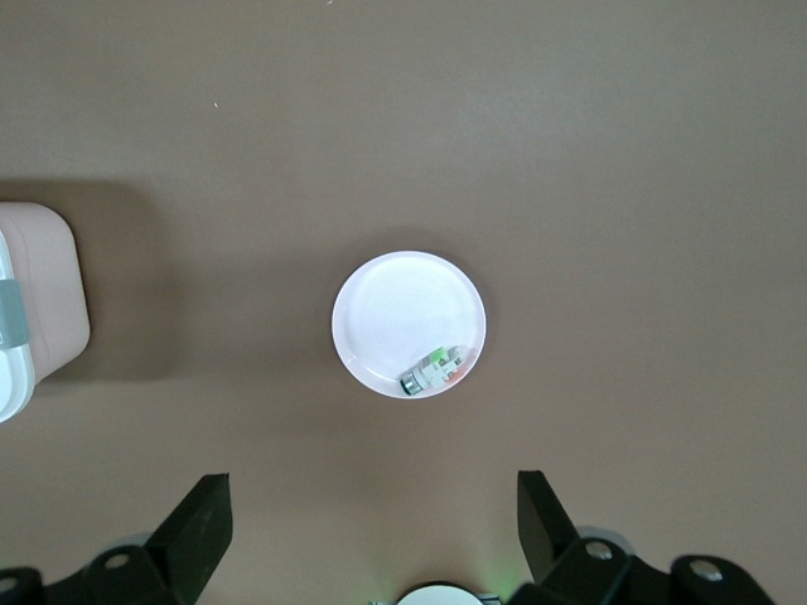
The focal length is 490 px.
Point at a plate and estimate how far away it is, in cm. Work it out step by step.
Location: (407, 305)
Edges: (332, 324), (486, 324)
Size in the image = 486 - 332 = 154 px
Actual size ~ 18.5 cm
Depth = focal length * actual size / size in the image = 490 * 18.5 / 154 = 58.9 cm
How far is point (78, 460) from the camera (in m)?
0.667
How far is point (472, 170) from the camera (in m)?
0.554
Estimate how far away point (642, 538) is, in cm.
66.6
